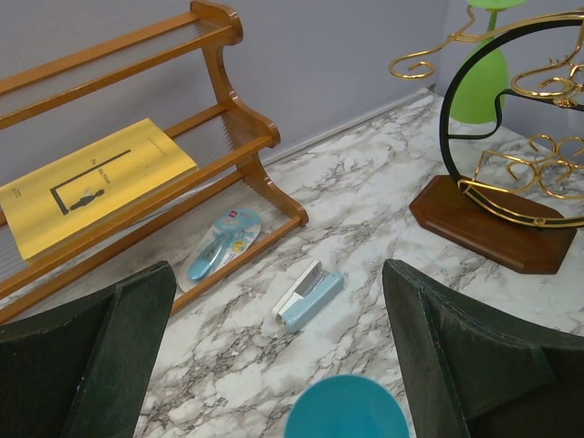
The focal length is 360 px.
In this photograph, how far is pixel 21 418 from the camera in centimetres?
6.7

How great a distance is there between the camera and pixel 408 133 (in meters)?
0.718

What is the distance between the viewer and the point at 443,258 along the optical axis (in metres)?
0.509

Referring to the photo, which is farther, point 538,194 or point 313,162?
point 313,162

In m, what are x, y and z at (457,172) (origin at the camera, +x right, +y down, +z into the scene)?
(0.242, -0.076, 0.531)

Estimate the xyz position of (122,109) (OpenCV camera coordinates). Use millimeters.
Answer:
(-257, -170, 529)

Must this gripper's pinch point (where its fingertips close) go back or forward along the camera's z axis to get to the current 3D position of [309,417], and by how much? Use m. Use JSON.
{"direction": "forward", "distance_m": 0.109}

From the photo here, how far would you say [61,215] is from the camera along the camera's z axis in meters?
0.410

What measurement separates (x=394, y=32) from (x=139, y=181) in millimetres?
573

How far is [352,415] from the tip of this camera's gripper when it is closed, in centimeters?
19.0

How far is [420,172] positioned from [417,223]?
12.2cm

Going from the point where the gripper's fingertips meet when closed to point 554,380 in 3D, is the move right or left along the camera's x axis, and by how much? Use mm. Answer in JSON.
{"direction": "right", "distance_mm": 46}

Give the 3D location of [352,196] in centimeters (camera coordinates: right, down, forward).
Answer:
(9.8, -4.7, 61.6)

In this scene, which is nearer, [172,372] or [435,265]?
[172,372]

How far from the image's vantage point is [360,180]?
0.641 metres

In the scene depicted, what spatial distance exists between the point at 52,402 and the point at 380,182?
23.71 inches

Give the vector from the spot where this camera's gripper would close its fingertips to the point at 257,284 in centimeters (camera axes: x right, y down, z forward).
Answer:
(-4.7, 6.9, 36.8)

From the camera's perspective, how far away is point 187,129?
533 millimetres

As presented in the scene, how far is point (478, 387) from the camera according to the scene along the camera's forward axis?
74 mm

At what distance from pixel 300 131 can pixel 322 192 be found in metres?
0.168

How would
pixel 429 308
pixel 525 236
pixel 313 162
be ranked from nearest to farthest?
pixel 429 308 < pixel 525 236 < pixel 313 162

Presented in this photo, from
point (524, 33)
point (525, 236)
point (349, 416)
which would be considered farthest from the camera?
point (525, 236)

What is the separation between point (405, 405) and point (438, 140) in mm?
497

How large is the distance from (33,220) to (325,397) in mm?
380

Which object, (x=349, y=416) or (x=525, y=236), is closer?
(x=349, y=416)

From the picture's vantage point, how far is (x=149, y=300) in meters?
0.123

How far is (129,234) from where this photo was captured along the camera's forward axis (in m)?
0.584
